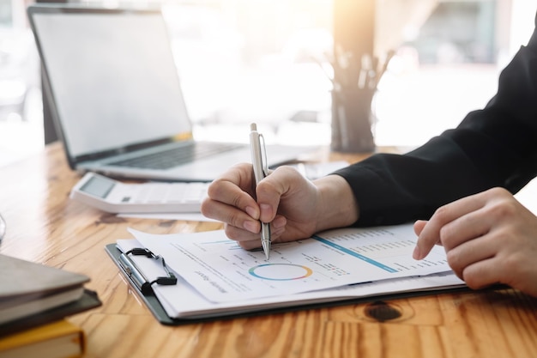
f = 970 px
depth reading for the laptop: 137.6 cm
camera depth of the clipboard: 75.0 cm
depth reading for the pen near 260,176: 90.2 cm
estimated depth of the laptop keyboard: 132.6 cm
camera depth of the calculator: 109.7 cm
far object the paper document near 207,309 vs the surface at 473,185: the surface at 473,185
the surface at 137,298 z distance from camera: 79.6 cm
